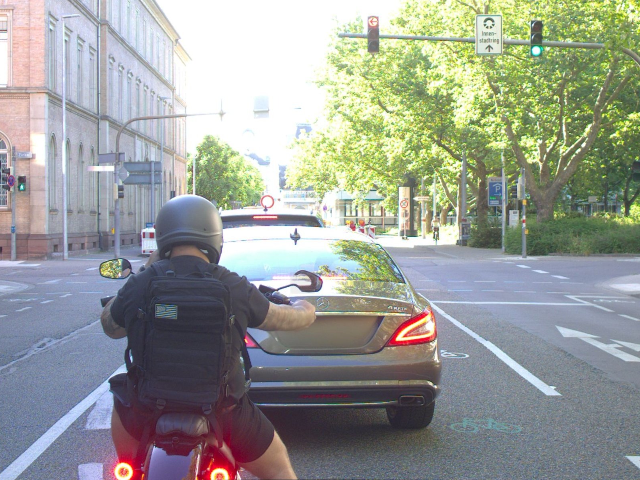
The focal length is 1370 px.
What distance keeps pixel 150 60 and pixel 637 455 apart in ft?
213

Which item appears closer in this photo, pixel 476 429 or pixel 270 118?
pixel 476 429

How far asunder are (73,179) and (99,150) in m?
6.22

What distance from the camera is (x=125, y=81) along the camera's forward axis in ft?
208

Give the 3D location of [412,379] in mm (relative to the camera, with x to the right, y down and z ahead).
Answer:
(581, 876, 8645)

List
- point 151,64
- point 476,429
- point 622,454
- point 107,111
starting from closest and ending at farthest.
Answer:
point 622,454, point 476,429, point 107,111, point 151,64

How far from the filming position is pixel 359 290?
9.03 metres

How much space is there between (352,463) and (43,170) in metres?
41.1

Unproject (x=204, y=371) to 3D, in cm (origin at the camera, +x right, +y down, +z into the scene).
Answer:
(-41, 46, 482)

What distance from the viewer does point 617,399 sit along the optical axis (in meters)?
11.7

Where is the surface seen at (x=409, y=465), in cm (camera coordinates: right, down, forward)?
(55, 138, 846)

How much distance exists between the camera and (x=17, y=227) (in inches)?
1903

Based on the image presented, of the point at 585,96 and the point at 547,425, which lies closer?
the point at 547,425

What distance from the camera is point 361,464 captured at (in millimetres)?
8536

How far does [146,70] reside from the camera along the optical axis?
71.0 metres

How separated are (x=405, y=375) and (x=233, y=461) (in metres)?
3.64

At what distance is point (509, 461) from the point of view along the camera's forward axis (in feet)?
28.3

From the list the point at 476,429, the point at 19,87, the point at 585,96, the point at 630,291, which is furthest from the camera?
the point at 585,96

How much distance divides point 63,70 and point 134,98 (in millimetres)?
16026

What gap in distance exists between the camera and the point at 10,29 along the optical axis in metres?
48.4

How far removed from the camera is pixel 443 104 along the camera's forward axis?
69.1 metres

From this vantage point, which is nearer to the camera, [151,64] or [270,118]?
[270,118]

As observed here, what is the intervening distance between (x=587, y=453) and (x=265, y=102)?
142ft
